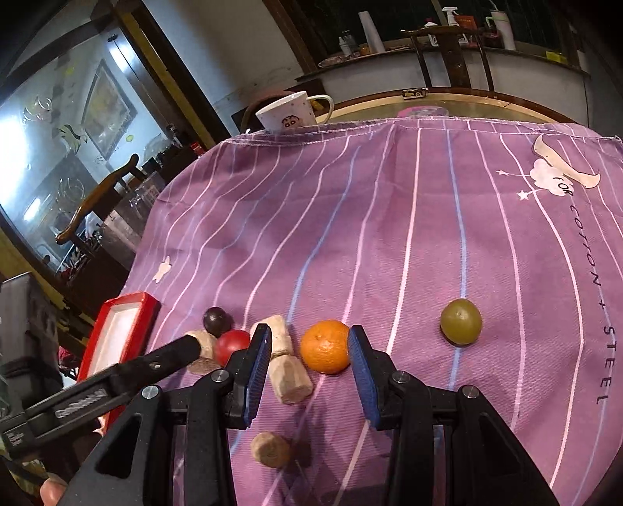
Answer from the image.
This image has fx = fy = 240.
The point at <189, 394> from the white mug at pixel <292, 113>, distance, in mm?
415
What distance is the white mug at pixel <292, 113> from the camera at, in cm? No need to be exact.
34
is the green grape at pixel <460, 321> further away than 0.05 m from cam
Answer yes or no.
yes
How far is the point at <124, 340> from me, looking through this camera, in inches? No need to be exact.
11
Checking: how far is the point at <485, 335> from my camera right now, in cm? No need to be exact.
11
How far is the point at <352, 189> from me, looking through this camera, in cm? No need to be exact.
25
